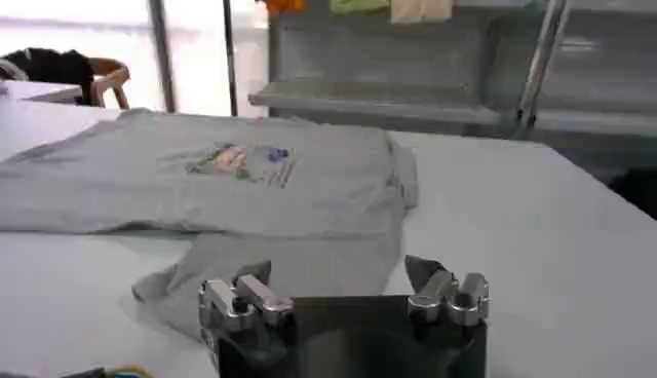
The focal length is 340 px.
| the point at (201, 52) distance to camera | 180 cm. |
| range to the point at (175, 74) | 188 cm. |
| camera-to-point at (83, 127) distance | 63 cm. |
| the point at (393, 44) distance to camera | 144 cm. |
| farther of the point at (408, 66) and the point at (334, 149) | The point at (408, 66). |
